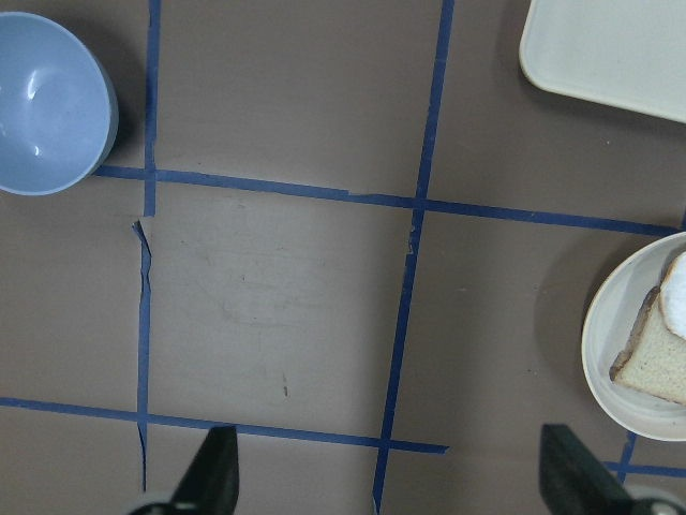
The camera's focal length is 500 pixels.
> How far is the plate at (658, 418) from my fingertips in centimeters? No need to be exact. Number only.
43
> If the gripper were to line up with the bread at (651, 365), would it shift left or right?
right
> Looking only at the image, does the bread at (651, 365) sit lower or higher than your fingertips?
higher
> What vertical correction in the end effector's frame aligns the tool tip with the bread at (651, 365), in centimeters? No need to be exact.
7 down
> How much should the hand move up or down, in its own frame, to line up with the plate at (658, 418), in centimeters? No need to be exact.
13 down
